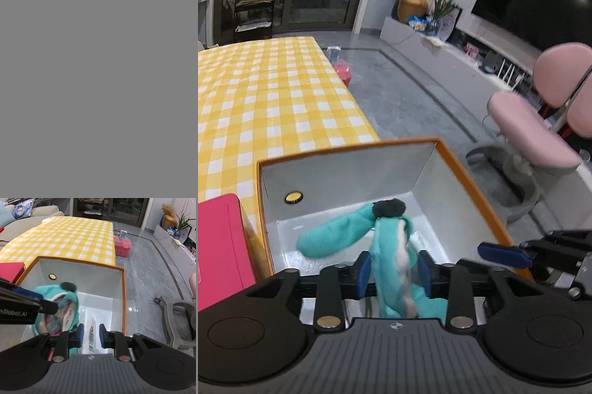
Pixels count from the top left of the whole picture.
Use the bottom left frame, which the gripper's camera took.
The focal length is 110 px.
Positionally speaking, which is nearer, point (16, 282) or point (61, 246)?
point (16, 282)

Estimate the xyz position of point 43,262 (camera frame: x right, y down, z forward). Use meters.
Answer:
(-0.134, -0.084, 0.252)

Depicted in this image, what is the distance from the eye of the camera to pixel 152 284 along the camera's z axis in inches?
40.36

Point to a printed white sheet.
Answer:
(91, 333)

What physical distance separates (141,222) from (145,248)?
4.188 feet

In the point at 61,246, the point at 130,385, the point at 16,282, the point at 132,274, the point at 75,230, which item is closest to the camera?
the point at 130,385

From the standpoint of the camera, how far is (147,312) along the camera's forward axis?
819 mm

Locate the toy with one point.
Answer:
(74, 311)

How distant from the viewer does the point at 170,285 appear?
1076 millimetres

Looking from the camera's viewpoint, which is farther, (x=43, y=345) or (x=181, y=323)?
(x=181, y=323)

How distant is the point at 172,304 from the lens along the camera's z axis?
773 mm

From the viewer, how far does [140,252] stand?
1.409 meters

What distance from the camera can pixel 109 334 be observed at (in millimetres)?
96

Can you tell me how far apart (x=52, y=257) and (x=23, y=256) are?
0.305m

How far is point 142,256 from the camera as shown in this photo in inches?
52.95

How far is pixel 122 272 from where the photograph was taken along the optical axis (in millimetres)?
248

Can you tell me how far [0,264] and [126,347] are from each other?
13.12 inches

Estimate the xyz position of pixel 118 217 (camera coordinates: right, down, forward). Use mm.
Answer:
(521, -1960, 2275)

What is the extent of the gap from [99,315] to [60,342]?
22.3 cm
